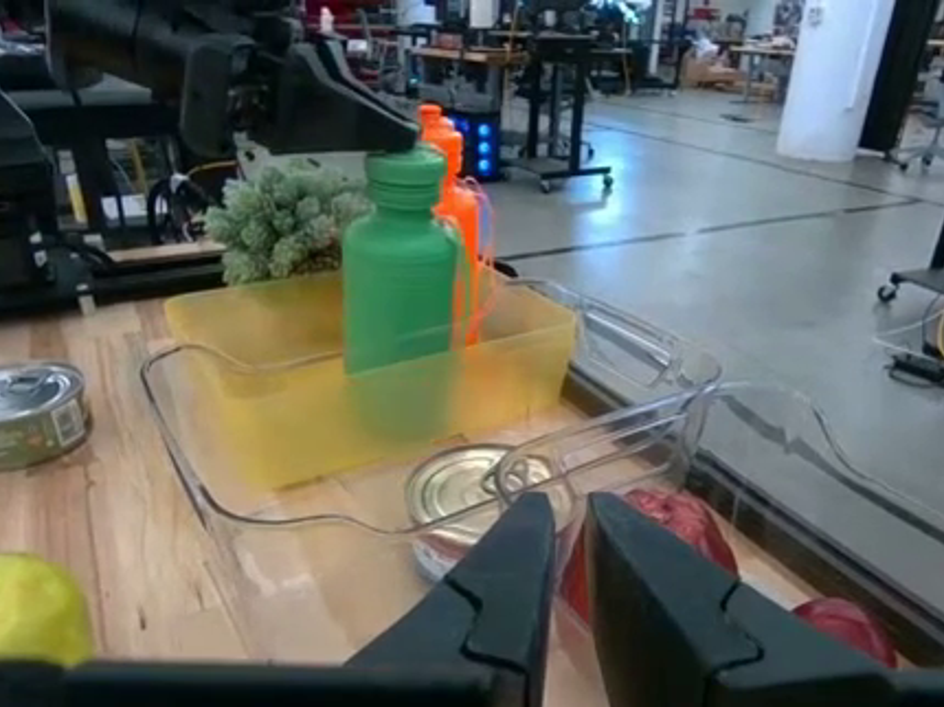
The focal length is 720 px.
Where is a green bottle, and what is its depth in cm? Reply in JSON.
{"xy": [400, 244], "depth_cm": 42.4}
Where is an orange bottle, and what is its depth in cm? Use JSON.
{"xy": [464, 207], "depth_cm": 51.9}
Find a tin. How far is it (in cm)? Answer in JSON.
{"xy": [448, 486], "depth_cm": 36.3}
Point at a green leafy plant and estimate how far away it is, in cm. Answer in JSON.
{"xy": [284, 218], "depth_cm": 55.8}
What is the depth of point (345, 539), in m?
0.397
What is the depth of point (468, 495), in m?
0.360
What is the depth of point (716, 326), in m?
2.947
